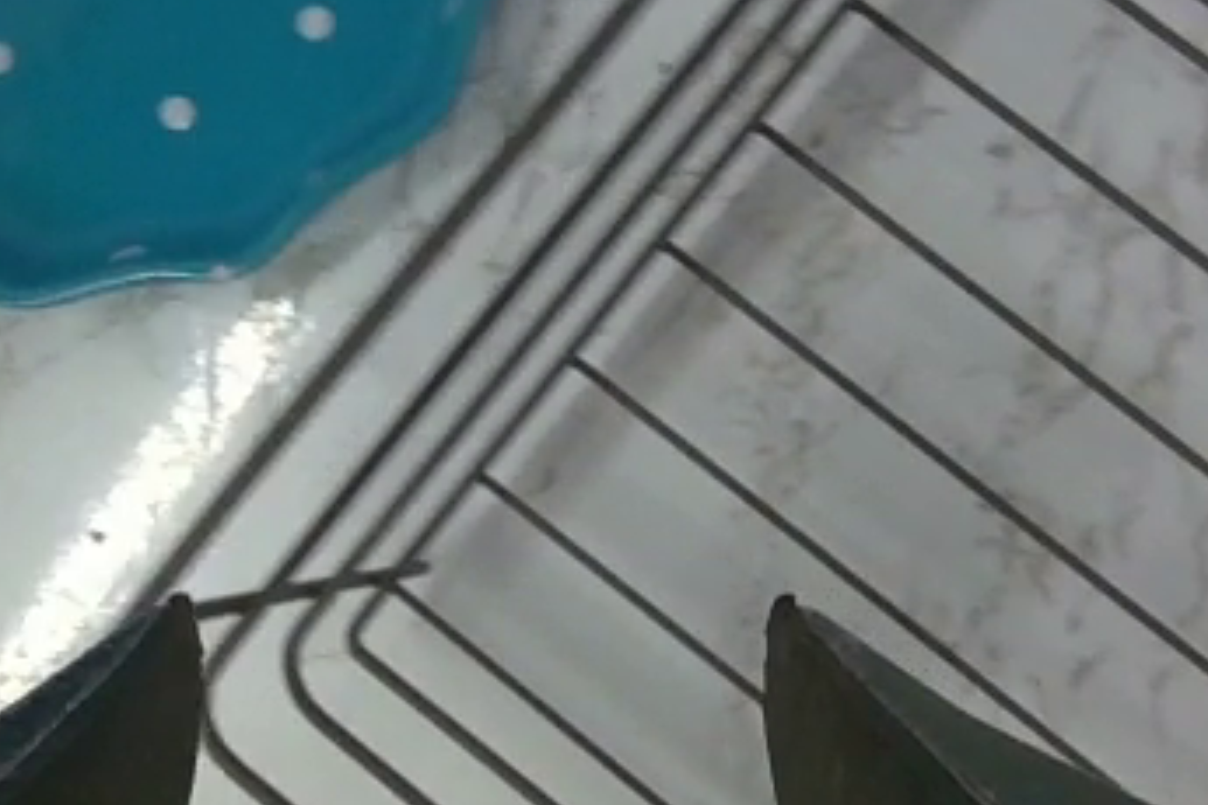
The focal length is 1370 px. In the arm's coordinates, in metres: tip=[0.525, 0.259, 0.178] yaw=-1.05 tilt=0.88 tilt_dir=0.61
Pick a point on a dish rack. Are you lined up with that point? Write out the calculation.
Dish rack: pixel (1052, 253)
Spot straight below the gripper: (562, 554)
Offset right in the picture ≈ 0.104 m
Offset up in the picture ≈ 0.063 m
Picture right, in the arm's axes = (cos(yaw), sin(yaw)) = (cos(-1.05), sin(-1.05)) = (0.498, -0.867)
Picture up, in the arm's axes = (-sin(yaw), cos(yaw)) = (0.867, 0.498)
Move = offset right × picture right + offset up × picture up = 0.104 × (0.498, -0.867) + 0.063 × (0.867, 0.498) = (0.106, -0.059) m
Target = tip + move = (0.525, 0.259) + (0.106, -0.059) = (0.631, 0.200) m
Distance to move = √(0.106² + (-0.059)²) = 0.121 m
Lined up (within 0.02 m)? 0.121 ≥ 0.02, so no
